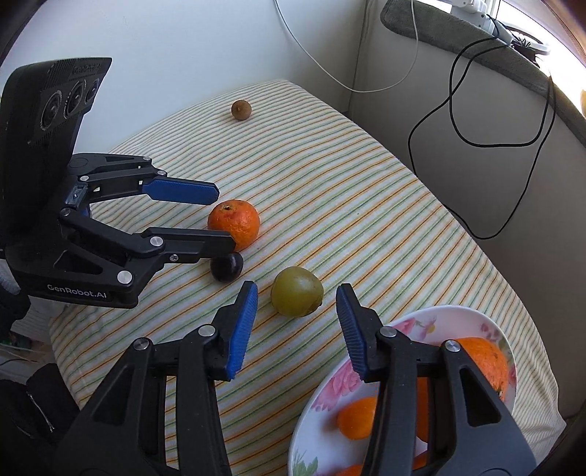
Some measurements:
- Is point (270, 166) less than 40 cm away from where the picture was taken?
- Yes.
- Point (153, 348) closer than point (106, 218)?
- Yes.
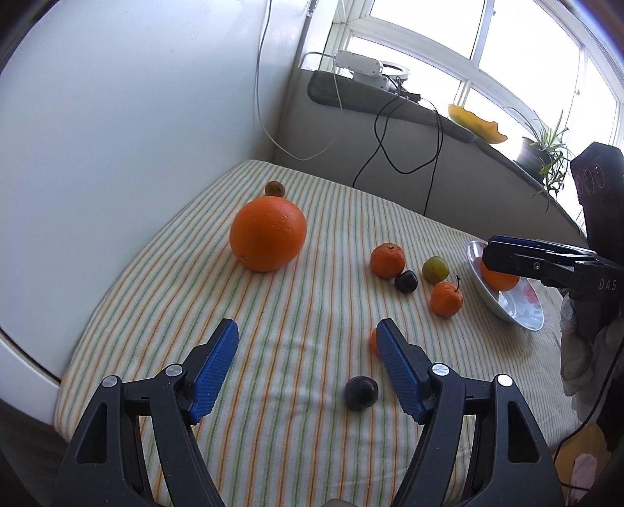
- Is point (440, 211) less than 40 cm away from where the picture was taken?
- No.
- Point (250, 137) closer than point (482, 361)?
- No.
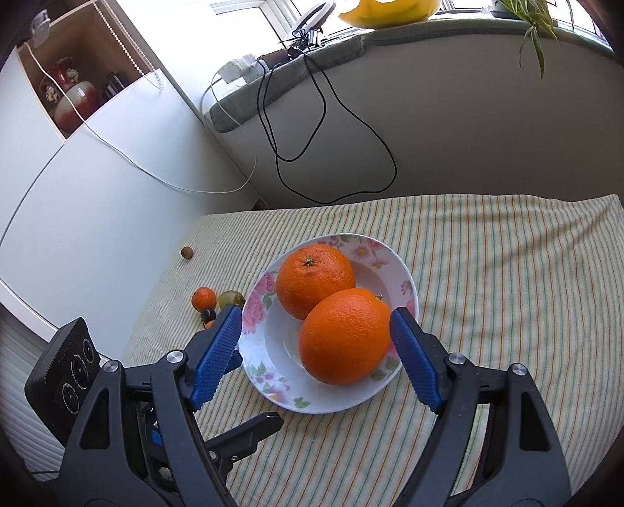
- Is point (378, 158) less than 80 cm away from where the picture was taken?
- Yes.
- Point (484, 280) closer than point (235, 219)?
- Yes.
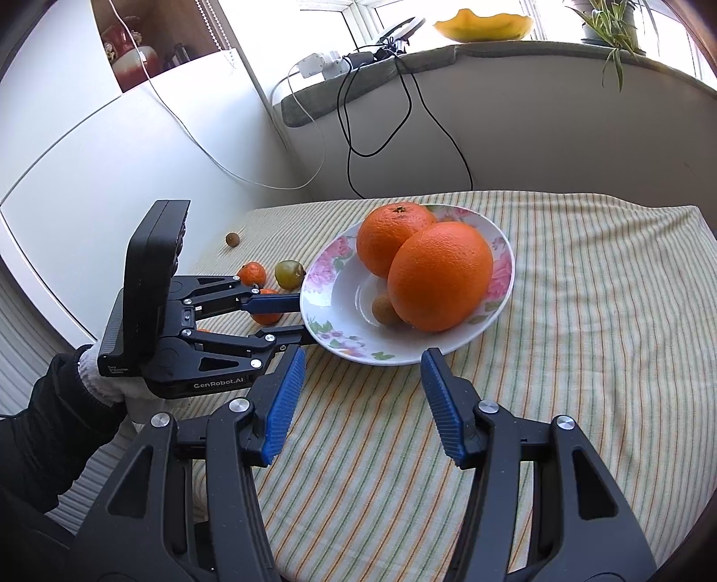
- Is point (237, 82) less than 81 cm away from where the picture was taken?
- Yes.
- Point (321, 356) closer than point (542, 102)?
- Yes.
